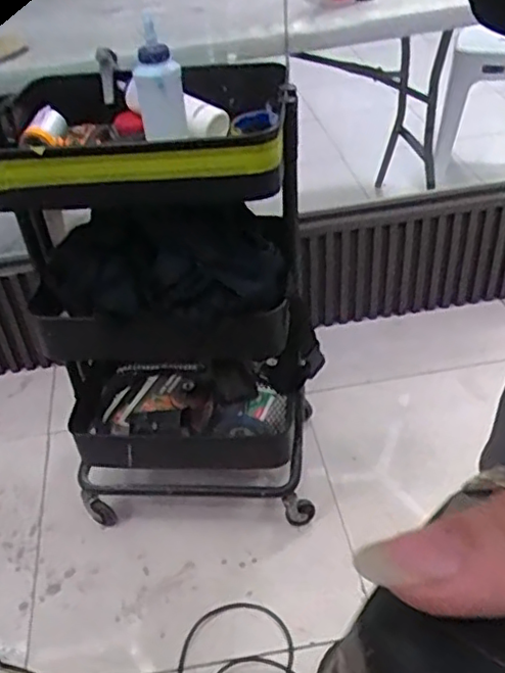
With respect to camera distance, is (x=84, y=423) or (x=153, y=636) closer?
(x=153, y=636)

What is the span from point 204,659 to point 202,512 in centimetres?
29.6

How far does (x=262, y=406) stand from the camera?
1.303 m

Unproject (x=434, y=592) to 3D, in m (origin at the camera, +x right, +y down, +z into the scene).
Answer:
(0.032, 0.045, 0.114)

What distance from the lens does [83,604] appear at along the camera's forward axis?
1173mm

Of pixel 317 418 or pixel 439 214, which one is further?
pixel 439 214

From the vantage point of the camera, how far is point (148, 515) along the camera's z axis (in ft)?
4.363

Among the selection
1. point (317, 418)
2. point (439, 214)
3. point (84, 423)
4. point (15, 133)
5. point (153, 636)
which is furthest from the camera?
point (439, 214)

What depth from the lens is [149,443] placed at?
3.953 ft

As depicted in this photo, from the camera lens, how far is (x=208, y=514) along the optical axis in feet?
4.292

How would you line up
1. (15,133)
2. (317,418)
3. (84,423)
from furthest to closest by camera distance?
(317,418)
(84,423)
(15,133)

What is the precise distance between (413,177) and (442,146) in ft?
0.457

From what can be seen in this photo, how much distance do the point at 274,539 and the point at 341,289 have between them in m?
0.683

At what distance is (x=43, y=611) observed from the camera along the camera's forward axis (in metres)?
1.170

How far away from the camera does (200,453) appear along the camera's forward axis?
1223 millimetres

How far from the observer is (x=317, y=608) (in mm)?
1156

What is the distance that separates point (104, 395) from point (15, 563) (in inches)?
14.71

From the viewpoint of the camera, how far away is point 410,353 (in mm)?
1661

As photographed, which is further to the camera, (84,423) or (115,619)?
(84,423)

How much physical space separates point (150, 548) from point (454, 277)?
1.025m

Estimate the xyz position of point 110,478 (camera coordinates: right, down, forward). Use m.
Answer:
(-0.286, 0.287, 1.312)

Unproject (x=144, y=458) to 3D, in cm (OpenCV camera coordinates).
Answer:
(-19.7, 22.2, 118.8)

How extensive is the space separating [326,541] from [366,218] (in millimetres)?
779
